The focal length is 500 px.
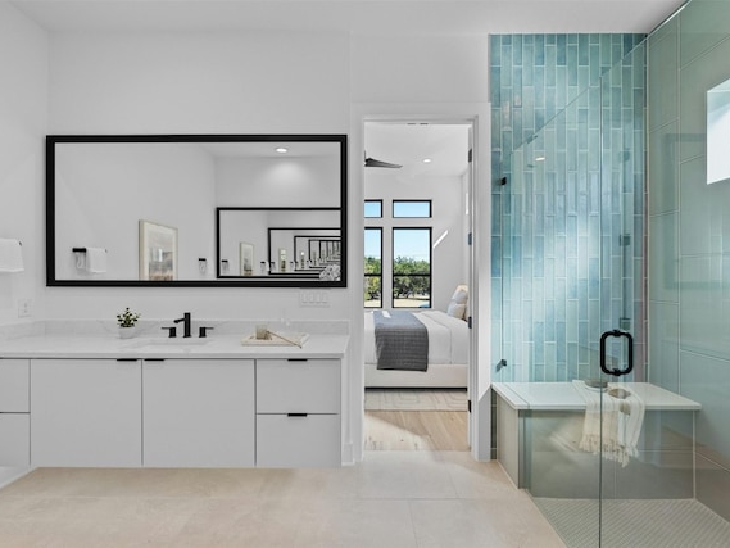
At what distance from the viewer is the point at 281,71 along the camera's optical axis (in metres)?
3.05

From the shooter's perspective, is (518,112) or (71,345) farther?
(518,112)

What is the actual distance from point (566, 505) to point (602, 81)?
5.93ft

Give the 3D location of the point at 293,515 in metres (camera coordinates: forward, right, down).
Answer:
(2.48, -0.35, 1.19)

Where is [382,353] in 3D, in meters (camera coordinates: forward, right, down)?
(4.70, 0.17, 0.74)

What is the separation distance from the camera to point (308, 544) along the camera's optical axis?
2.22m

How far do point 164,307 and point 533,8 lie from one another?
2.75 m

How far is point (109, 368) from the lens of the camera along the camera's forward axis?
236cm

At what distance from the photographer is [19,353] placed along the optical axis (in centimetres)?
234

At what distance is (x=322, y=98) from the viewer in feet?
10.0

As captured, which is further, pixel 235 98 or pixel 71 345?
pixel 235 98

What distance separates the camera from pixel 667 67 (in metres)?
1.61

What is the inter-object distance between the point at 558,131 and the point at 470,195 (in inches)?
34.9

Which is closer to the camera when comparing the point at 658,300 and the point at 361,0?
the point at 658,300

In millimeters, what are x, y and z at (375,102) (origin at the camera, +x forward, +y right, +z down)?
(3082, 63, -1055)

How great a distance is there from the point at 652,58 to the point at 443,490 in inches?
87.6

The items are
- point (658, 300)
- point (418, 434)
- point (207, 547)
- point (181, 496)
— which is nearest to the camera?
point (658, 300)

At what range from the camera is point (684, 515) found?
1.51 meters

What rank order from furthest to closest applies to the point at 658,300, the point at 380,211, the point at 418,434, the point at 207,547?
the point at 380,211
the point at 418,434
the point at 207,547
the point at 658,300

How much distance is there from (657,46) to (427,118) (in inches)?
62.1

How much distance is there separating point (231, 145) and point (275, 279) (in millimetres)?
853

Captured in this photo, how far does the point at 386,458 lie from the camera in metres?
3.15

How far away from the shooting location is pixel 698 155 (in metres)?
1.46
